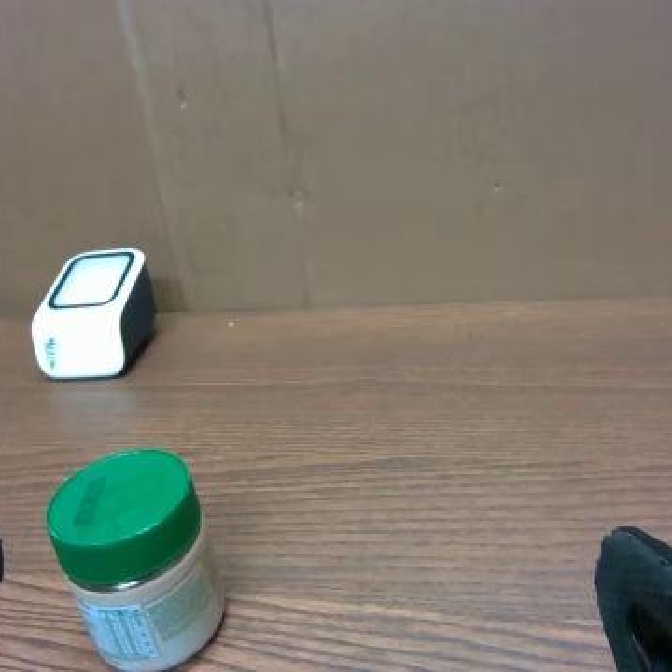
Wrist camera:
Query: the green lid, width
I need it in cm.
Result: 6.1 cm.
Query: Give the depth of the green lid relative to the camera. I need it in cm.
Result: 26.4 cm.
